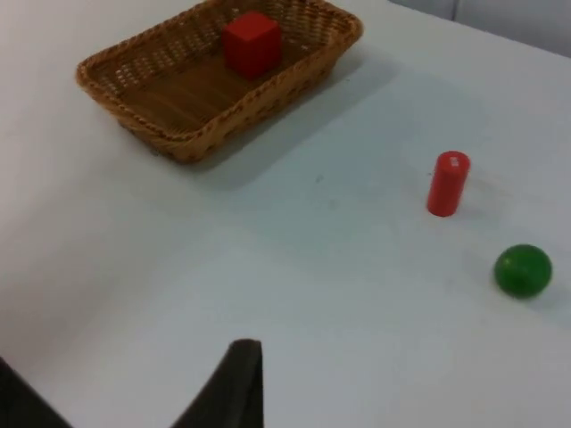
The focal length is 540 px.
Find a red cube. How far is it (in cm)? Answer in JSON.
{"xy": [251, 42], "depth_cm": 61.6}
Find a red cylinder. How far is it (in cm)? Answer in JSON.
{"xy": [447, 184], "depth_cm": 48.5}
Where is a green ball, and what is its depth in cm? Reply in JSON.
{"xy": [523, 270], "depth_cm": 43.4}
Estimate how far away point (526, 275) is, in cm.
43.3
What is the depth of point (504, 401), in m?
0.40
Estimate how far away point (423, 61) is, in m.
0.69
